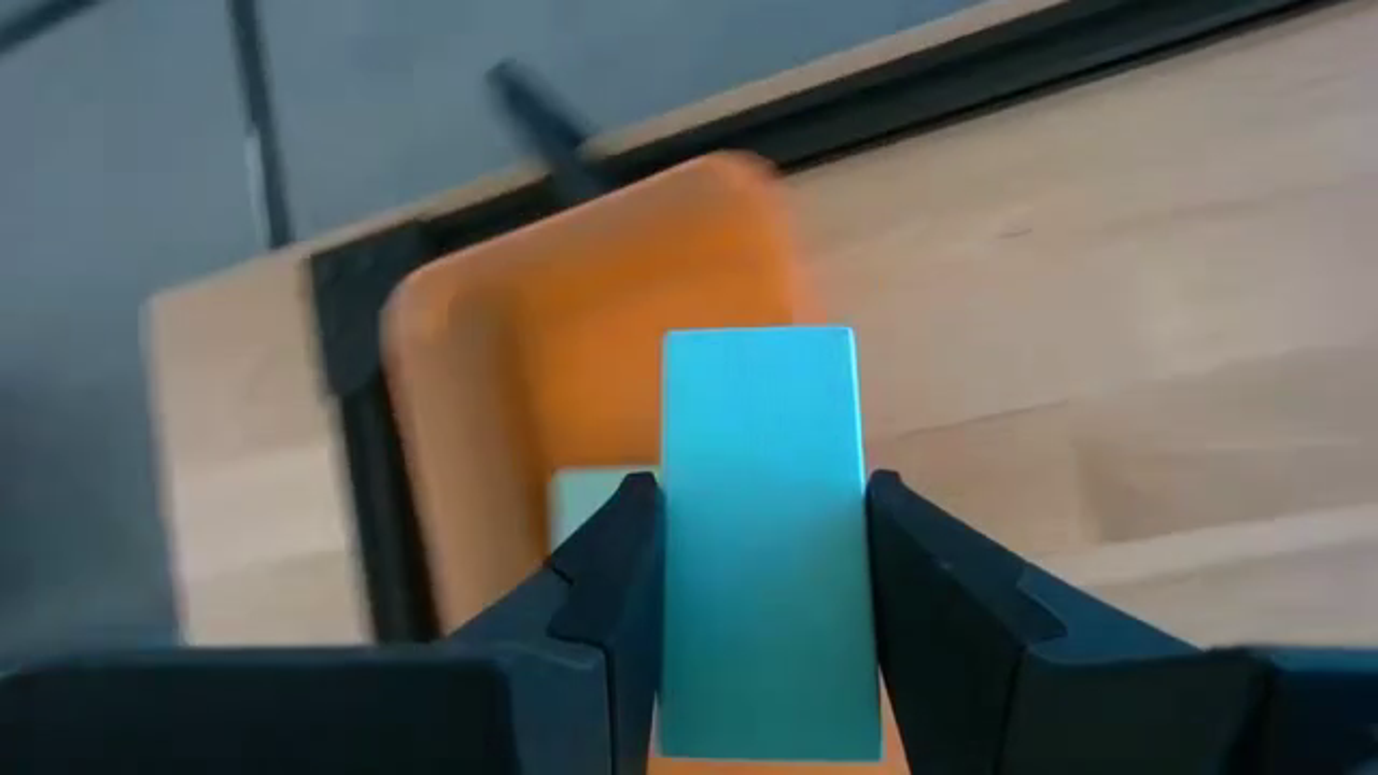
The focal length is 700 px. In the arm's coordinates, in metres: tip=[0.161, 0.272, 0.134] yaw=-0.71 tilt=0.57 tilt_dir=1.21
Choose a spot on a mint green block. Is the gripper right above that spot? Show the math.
Mint green block: at (761, 453)
Where the gripper would land: (759, 517)
Error right in the image: about 0.002 m
Error up in the image: about 0.008 m
Image right, in the arm's axes = (cos(yaw), sin(yaw)) = (cos(-0.71), sin(-0.71)) = (0.758, -0.652)
Image up, in the arm's axes = (-sin(yaw), cos(yaw)) = (0.652, 0.758)
Move = error right * image right + error up * image up = 0.002 * (0.758, -0.652) + 0.008 * (0.652, 0.758) = (0.007, 0.005) m
New position = tip + move = (0.161, 0.272) + (0.007, 0.005) = (0.168, 0.277) m
Length of the move = sqrt(0.007^2 + 0.005^2) = 0.009 m
Lined up (within 0.02 m)? 0.009 < 0.02, so yes
